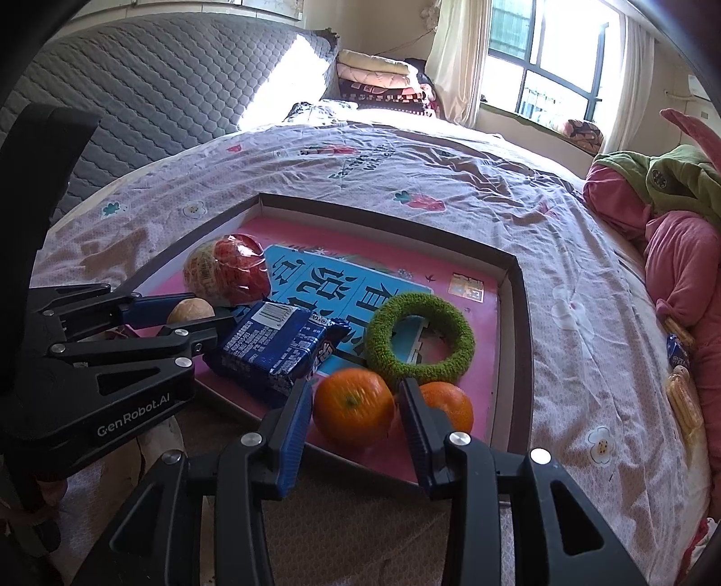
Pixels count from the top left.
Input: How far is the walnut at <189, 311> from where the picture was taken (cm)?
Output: Roughly 14.0 cm.
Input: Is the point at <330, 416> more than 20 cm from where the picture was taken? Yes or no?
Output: No.
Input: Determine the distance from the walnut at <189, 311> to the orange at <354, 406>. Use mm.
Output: Roughly 107 mm.
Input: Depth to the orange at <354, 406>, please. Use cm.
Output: Roughly 11.8 cm.
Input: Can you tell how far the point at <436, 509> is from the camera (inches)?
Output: Roughly 4.5 in.
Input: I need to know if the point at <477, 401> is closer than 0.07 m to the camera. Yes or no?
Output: No.
